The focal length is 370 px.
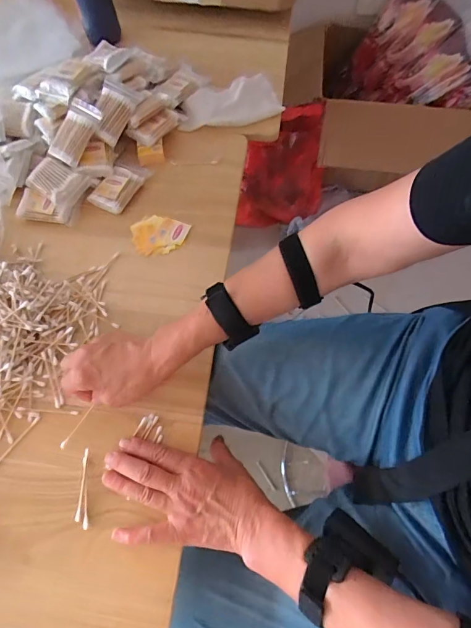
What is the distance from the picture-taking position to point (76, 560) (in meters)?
0.37

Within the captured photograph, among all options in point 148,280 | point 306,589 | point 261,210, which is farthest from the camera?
point 261,210

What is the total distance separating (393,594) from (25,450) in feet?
1.28

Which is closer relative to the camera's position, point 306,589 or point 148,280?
point 306,589

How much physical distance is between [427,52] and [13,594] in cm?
129.0

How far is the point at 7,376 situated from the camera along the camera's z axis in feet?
1.42

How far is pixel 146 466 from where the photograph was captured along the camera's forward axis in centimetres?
38.7

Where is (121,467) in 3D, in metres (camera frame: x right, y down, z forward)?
(-0.122, 0.164, 0.395)

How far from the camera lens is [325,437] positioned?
446 millimetres

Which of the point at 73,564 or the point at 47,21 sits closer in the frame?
the point at 73,564

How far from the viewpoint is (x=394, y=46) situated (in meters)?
0.98

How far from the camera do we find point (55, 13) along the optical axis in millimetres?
762

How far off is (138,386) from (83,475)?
0.428 ft

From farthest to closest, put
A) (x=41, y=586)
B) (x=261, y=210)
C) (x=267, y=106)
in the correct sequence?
(x=261, y=210) → (x=267, y=106) → (x=41, y=586)

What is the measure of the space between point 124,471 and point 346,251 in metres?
0.32

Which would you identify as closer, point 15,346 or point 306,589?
point 306,589

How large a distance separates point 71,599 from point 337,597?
0.845 feet

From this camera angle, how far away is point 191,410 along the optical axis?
1.444ft

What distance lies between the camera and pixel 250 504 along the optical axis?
0.37 metres

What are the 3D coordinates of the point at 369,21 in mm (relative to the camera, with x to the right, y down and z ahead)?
(396, -867, 1097)

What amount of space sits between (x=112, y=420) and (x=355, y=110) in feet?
3.07

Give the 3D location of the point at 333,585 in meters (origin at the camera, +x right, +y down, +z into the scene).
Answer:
(0.079, 0.218, 0.298)

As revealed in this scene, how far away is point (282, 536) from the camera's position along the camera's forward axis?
33.7cm
